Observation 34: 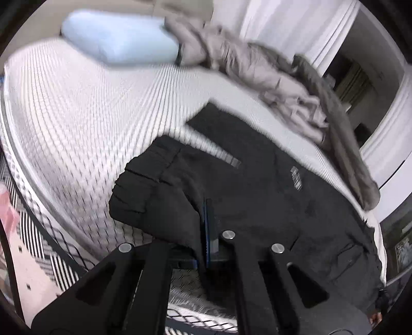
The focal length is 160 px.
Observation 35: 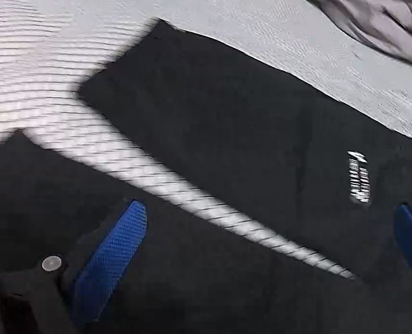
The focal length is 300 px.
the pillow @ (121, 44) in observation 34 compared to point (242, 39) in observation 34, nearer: the pillow @ (121, 44) in observation 34
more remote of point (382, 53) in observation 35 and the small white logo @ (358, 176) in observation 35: point (382, 53) in observation 35
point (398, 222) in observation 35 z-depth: 93 millimetres
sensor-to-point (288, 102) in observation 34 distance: 633 millimetres
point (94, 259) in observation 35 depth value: 83 millimetres
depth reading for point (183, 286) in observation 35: 187 millimetres
